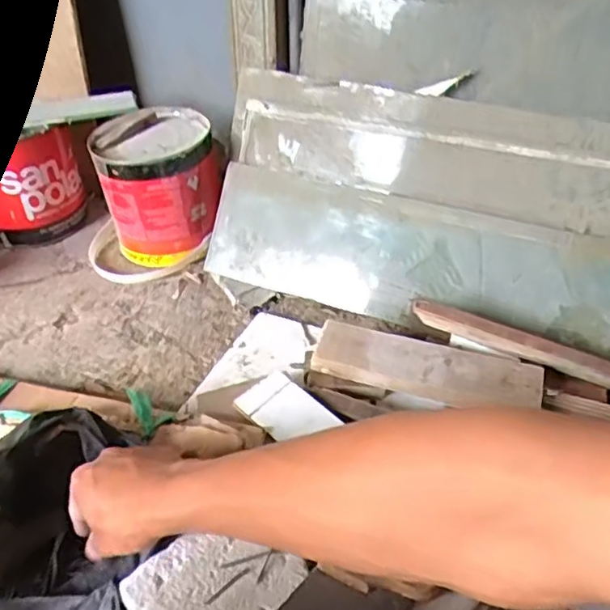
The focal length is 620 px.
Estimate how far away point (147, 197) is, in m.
0.750
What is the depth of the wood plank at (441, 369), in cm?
59.4
